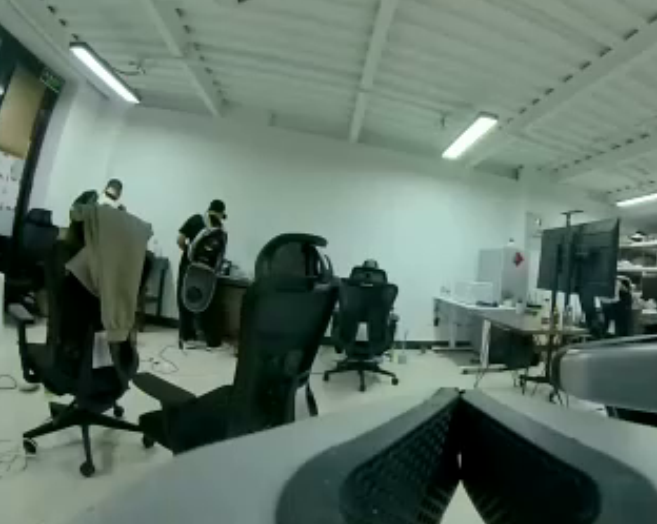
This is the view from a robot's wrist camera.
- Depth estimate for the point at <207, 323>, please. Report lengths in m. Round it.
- 3.61 m.
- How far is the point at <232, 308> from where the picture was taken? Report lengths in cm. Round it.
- Maybe 372 cm.
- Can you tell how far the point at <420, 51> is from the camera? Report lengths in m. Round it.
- Its depth is about 2.28 m.
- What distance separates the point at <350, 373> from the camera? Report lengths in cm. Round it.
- 314 cm or so.
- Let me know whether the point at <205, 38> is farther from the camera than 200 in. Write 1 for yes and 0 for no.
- 0
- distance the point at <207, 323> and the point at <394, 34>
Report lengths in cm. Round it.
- They're about 333 cm apart.
